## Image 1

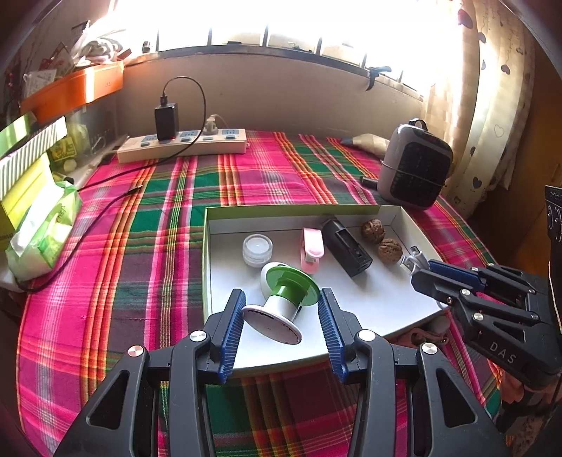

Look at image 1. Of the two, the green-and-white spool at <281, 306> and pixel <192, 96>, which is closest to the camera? green-and-white spool at <281, 306>
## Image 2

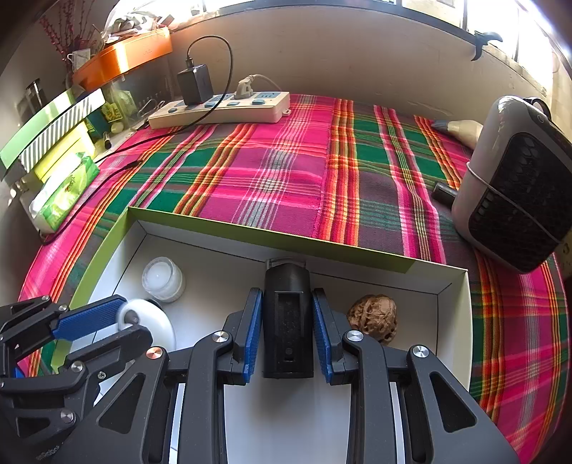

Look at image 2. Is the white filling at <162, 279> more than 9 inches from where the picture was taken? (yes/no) No
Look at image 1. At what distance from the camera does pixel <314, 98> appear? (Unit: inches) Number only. 19.1
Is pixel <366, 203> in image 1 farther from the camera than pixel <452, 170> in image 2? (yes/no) Yes
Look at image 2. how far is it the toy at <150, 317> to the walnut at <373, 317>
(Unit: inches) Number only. 4.7
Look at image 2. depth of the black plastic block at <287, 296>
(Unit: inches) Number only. 4.3
